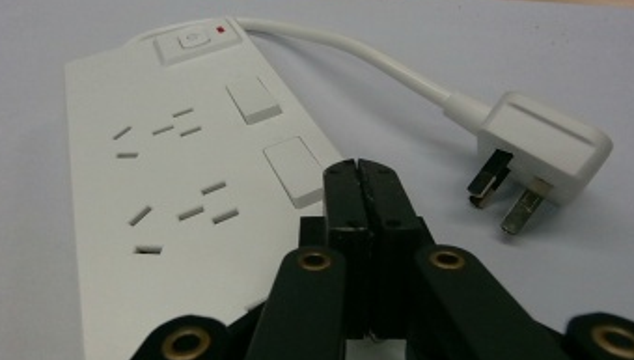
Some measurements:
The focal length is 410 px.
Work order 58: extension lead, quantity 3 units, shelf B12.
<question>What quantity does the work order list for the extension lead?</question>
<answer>The work order lists 3 units.</answer>
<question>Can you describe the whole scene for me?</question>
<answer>A white power strip with slotted sockets and switches lies on a pale, plain surface, and its white cord leads to a plug resting on the right. A black gripper with brass-coloured rings at its joints reaches in from the bottom of the view, its fingers close together.</answer>
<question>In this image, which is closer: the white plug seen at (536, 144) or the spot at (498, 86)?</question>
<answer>the white plug seen at (536, 144)</answer>
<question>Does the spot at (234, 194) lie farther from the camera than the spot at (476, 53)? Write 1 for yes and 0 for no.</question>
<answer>0</answer>
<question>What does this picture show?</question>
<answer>It shows a black gripper in front of a white power strip and its plug on a light surface.</answer>
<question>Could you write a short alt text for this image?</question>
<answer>Black gripper fingers in front of a white power strip with its plug lying beside it.</answer>
